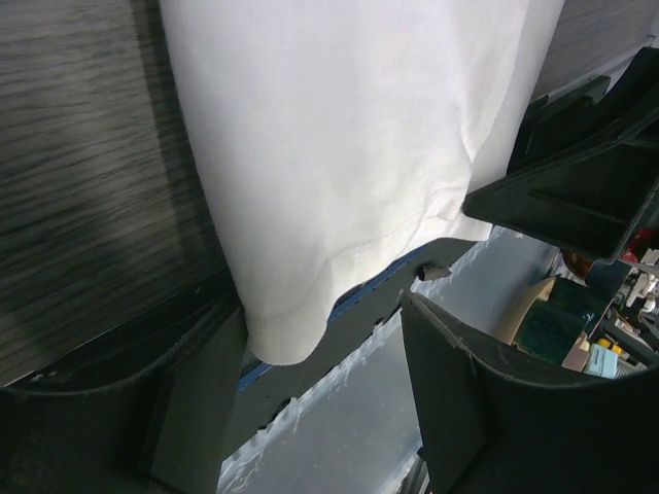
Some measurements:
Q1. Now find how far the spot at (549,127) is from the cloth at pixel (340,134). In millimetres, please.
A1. Roughly 267 mm.

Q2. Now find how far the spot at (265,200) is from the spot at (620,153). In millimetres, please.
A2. Roughly 186 mm.

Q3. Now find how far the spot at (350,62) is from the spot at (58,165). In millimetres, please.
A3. Roughly 84 mm.

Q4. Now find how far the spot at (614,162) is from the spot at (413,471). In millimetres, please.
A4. Roughly 549 mm.

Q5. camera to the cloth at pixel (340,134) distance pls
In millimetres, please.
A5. Roughly 131 mm.

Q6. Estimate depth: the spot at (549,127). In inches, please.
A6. Roughly 12.7 in.

